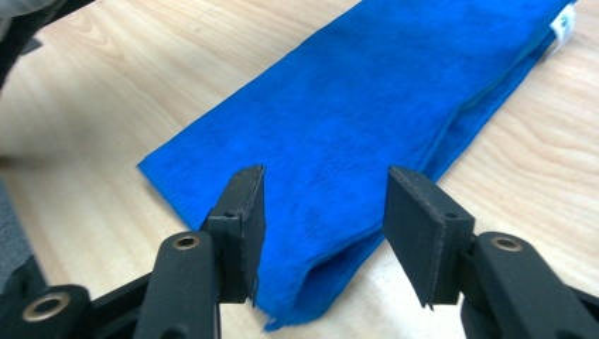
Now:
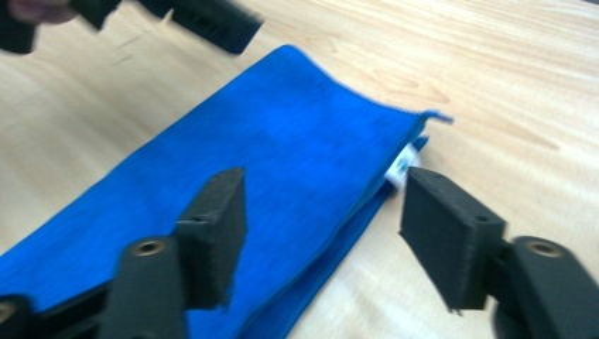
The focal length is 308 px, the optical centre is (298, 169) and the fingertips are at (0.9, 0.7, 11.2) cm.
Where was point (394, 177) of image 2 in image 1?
[558, 29]
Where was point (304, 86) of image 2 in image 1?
out of view
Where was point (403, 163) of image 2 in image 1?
[565, 18]
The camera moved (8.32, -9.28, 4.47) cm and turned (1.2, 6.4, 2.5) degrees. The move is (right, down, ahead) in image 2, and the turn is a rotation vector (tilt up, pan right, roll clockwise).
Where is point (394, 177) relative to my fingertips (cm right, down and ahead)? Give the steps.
Match in image 1: (558, 29)
Lens distortion: small
With the camera's turn undone = (558, 29) rotated by (-1.2, -6.4, -2.5) degrees = (497, 38)
Shift in y = 38 - 177 = -139 px
Pixels from centre = 38 - 169 = -131 px
Depth = (focal length × move down - pixels from centre × move ahead) / shift = (308 × (-9.28) - (-131) × 4.47) / (-139) = (-2858.24 - (-585.57)) / (-139) = -2272.67 / (-139) = 16.4 cm
Right of the camera = (x - centre x) × depth / focal length = (394 - 298) × 16.4 / 308 = 5.1 cm
Down from the camera = (y - centre y) × depth / focal length = (177 - 169) × 16.4 / 308 = 0.4 cm
Offset = (right, down, depth) - fingertips = (5.1, 0.4, 16.4) - (0.9, 0.7, 11.2) = (4.2, -0.3, 5.2) cm
Is that point where the fingertips would close? no
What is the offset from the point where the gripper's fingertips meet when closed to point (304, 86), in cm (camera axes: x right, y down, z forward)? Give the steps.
Match in image 1: out of view, so can't triangulate
Estimated depth ≈ 23.0 cm
Right of the camera = (x - centre x) × depth / focal length = (304 - 298) × 23.0 / 308 = 0.4 cm
Down from the camera = (y - centre y) × depth / focal length = (86 - 169) × 23.0 / 308 = -6.2 cm
Offset = (right, down, depth) - fingertips = (0.4, -6.2, 23.0) - (0.9, 0.7, 11.2) = (-0.5, -6.9, 11.8) cm
Is that point where the fingertips would close? no
